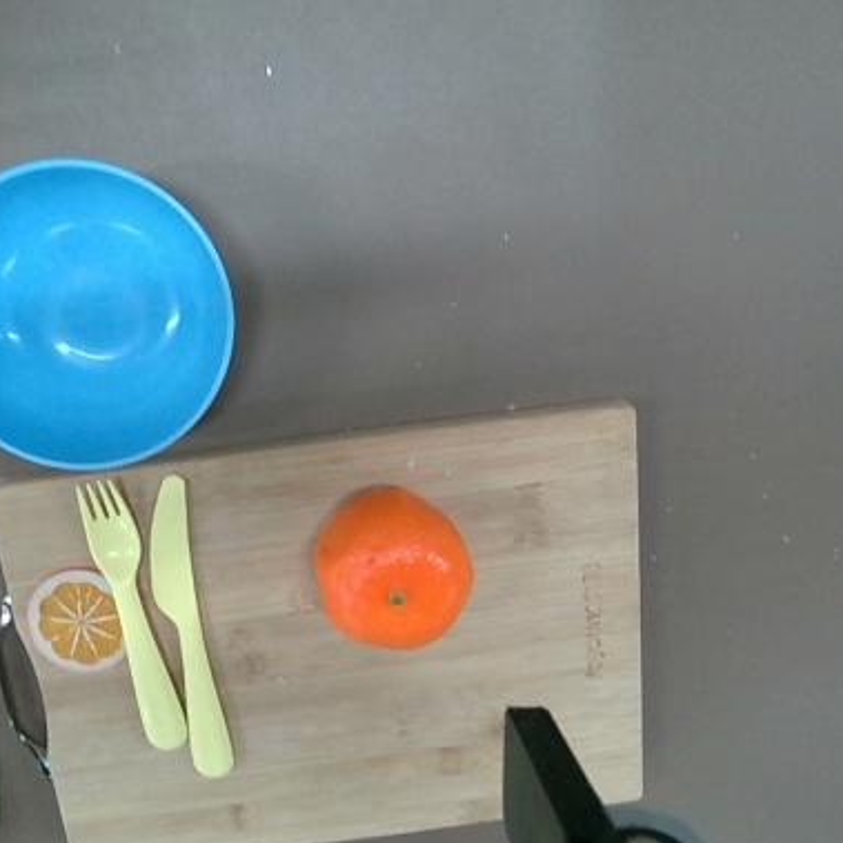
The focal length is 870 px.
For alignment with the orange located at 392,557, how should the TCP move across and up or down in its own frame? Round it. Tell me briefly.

Shift 5 cm right and 3 cm down.

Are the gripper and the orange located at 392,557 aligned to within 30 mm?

no

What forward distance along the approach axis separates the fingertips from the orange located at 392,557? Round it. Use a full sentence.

The approach-axis offset between the TCP and the orange located at 392,557 is 22 cm.

